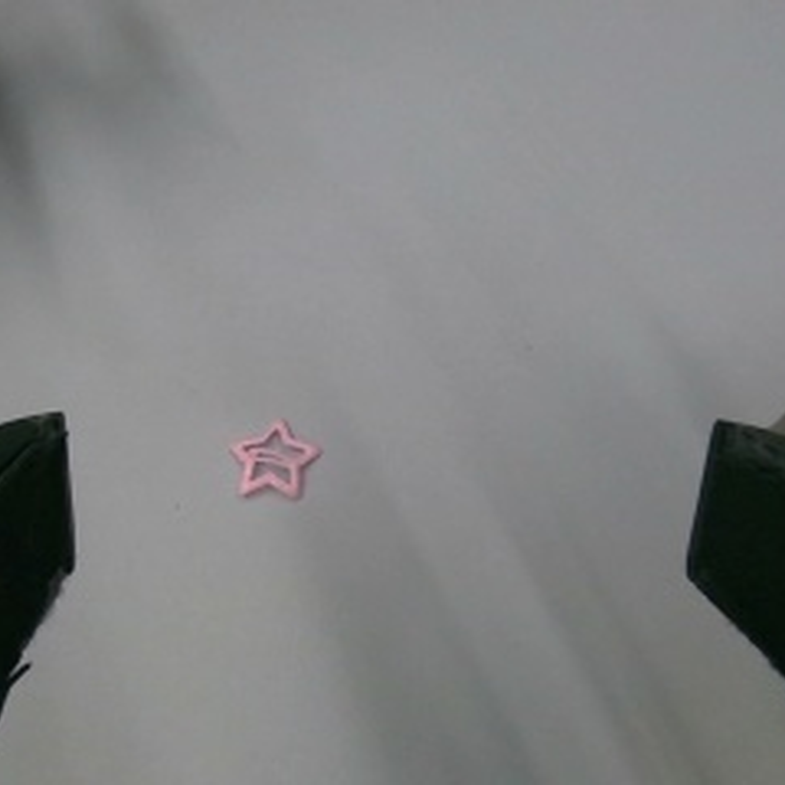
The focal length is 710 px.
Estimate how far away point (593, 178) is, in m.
0.273
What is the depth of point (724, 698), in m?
0.180
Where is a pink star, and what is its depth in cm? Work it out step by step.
Position in the image: (273, 459)
Edges: (233, 455), (311, 461)
Span in the image = sqrt((311 - 233)^2 + (461 - 455)^2) = 78 px
Physical span: about 2.5 cm
Depth = focal length * physical span / span in the image = 710 * 2.5 / 78 = 22.8 cm
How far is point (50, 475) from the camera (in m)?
0.083
